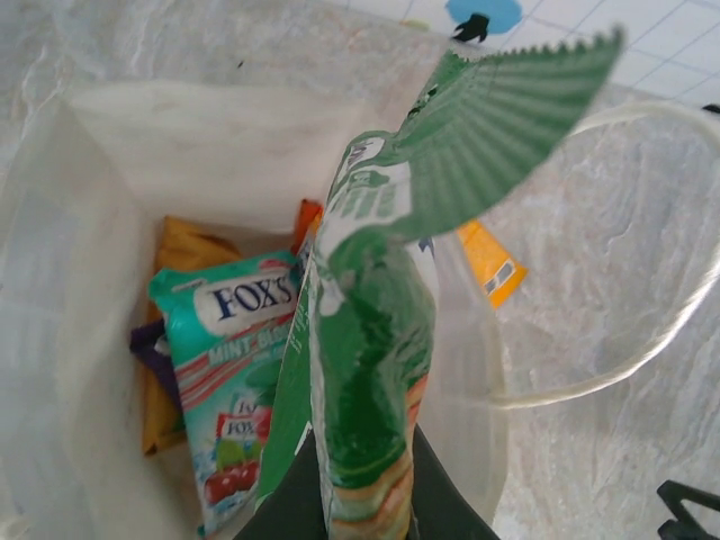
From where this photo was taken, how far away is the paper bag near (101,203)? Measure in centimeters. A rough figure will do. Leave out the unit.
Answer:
22
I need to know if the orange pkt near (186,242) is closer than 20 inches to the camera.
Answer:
Yes.
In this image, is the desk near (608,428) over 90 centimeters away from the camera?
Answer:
No.
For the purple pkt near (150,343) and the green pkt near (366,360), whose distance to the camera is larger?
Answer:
purple pkt
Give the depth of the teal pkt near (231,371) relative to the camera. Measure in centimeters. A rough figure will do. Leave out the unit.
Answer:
27
